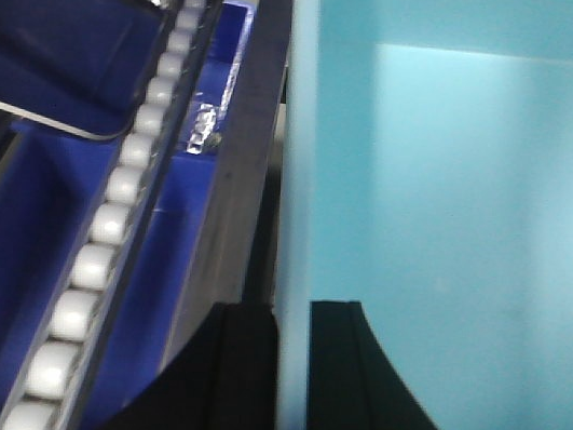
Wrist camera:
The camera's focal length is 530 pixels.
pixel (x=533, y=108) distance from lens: 8.7 in.
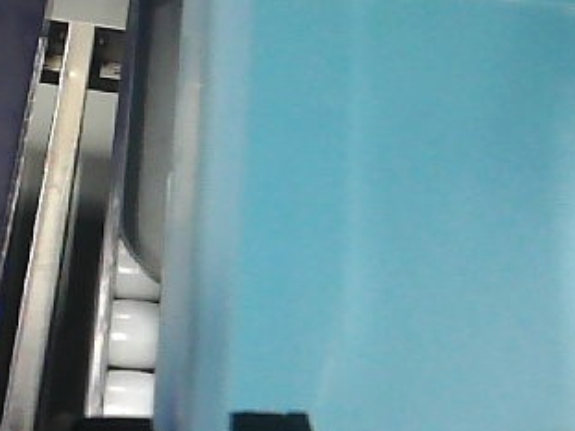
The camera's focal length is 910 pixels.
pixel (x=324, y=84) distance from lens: 9.1 in.
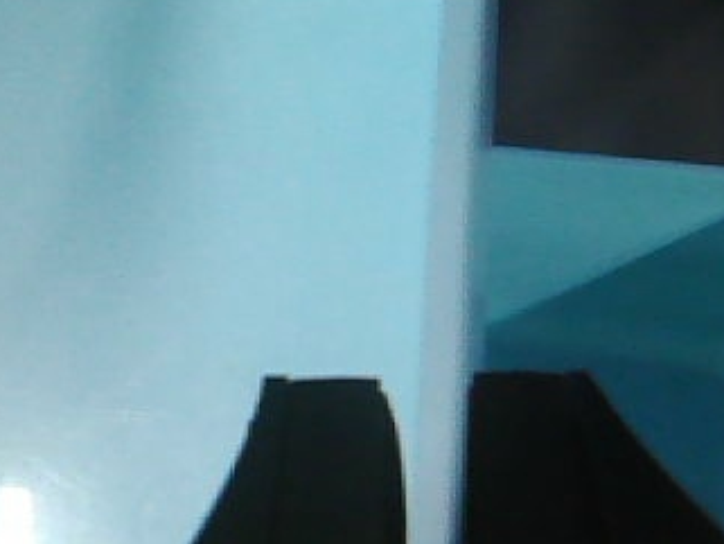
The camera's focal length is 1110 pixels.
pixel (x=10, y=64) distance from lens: 8.7 in.
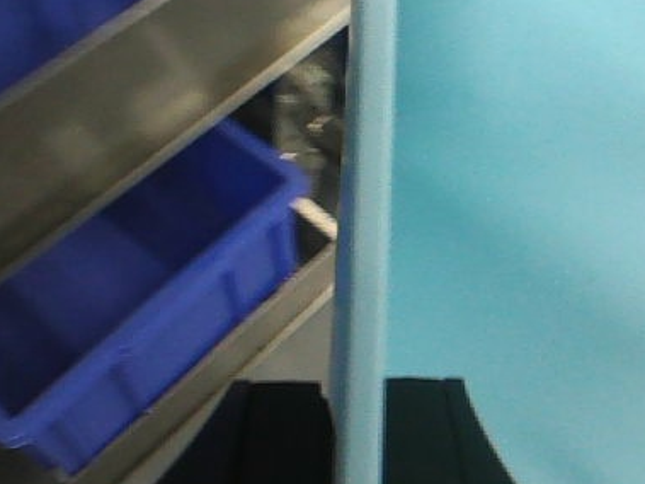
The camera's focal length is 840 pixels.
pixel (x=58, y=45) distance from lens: 15.7 in.
